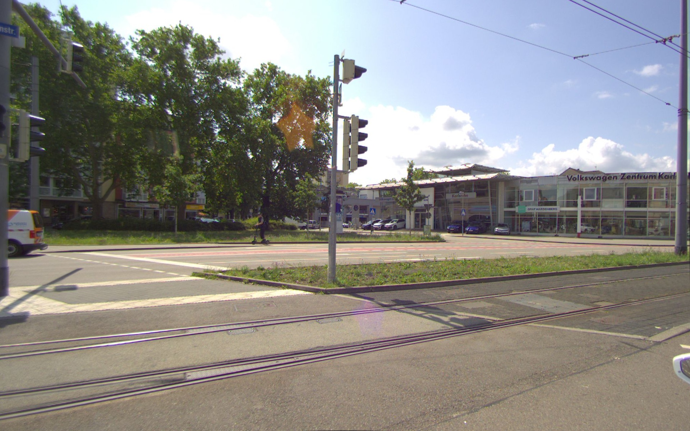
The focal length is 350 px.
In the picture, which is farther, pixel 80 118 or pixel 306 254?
pixel 80 118

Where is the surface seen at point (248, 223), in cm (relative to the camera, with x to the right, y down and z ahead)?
(-1245, 64, 4453)

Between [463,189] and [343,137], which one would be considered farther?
[463,189]

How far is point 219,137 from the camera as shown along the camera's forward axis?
134 ft

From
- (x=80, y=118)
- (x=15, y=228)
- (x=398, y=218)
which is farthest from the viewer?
(x=398, y=218)

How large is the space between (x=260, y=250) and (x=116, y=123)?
20.8 metres

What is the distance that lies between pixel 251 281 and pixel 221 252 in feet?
29.4

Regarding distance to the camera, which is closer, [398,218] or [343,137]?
[343,137]

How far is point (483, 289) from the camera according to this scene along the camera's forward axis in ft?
25.5

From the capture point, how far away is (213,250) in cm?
1743

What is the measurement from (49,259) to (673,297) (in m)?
18.6

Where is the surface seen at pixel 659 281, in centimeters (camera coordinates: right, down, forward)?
(813, 157, 921)

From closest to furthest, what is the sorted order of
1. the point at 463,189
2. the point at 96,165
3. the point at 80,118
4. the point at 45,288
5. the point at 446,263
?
1. the point at 45,288
2. the point at 446,263
3. the point at 80,118
4. the point at 96,165
5. the point at 463,189

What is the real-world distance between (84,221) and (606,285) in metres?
41.2

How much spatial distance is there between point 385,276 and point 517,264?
5261 mm

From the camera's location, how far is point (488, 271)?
31.6 feet

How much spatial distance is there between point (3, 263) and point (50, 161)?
32.1 m

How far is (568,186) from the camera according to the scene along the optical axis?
43121 millimetres

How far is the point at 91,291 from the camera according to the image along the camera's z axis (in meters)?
7.00

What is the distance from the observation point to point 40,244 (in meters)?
14.0

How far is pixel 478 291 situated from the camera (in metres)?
7.59

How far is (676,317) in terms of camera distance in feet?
18.7

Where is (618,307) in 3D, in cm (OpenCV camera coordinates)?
(483, 154, 631)
